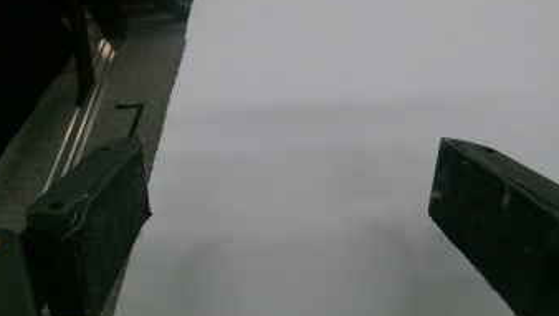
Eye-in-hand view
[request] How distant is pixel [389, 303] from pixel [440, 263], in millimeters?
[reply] The distance is about 23 millimeters.
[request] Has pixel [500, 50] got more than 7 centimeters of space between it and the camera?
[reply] yes
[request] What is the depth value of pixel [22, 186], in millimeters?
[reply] Roughly 927 millimeters.
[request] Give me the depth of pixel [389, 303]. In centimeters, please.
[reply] That's 12.3 centimeters.
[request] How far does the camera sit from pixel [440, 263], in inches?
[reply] Around 5.0 inches.
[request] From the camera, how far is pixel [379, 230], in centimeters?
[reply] Maybe 13.7 centimeters.
